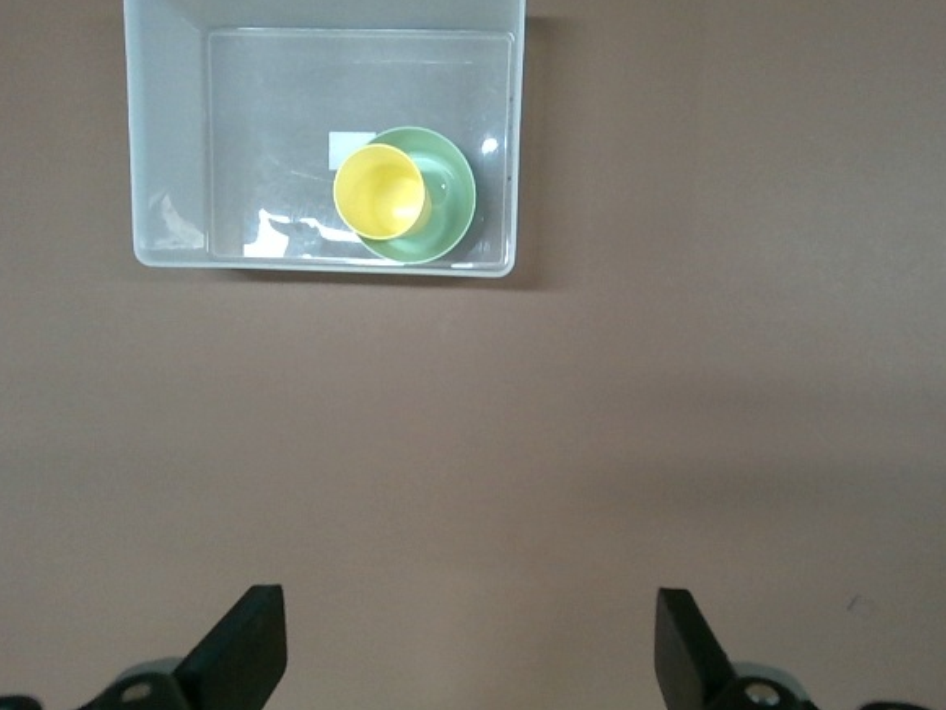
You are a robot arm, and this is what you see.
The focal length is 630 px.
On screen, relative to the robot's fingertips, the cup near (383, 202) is higher.
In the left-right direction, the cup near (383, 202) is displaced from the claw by 9.6 centimetres to the left.
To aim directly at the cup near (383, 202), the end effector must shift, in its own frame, up.
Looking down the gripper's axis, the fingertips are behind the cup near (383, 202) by 38.1 centimetres.
